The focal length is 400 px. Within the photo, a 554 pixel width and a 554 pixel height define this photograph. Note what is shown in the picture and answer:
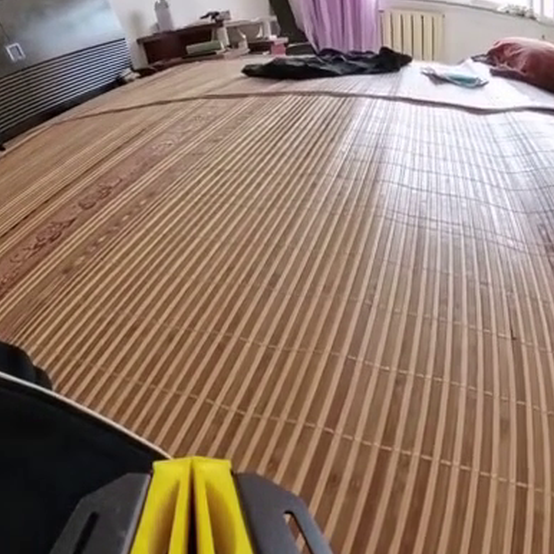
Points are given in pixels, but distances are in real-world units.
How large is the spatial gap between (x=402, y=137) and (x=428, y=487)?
0.700 metres

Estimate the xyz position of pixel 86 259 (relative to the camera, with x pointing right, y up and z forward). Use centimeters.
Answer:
(-23.9, 3.4, 49.0)

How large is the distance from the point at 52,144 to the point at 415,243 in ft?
3.439

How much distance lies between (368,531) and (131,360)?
0.244 meters

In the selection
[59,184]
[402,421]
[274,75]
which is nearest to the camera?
[402,421]

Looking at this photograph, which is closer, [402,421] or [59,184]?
[402,421]

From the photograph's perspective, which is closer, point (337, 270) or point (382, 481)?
point (382, 481)

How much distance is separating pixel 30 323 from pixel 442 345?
42.0 cm

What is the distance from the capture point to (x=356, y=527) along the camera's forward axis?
0.705ft

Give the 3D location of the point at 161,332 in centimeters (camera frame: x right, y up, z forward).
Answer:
(-10.8, -4.9, 36.9)

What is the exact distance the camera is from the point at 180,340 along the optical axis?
358 millimetres

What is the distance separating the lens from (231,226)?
52.6 centimetres

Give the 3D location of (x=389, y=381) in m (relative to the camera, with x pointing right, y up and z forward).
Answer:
(0.091, -0.077, 0.313)

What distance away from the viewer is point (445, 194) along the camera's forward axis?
586 millimetres

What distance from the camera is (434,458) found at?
25.4 centimetres

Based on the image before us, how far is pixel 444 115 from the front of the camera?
3.042ft

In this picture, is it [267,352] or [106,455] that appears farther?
[267,352]

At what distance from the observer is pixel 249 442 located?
0.268 metres

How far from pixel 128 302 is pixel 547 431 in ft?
1.330

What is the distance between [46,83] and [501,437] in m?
2.415

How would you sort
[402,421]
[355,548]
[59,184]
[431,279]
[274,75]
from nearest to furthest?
[355,548], [402,421], [431,279], [59,184], [274,75]

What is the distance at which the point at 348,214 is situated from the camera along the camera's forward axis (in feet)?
1.754

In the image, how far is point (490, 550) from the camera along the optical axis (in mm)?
197
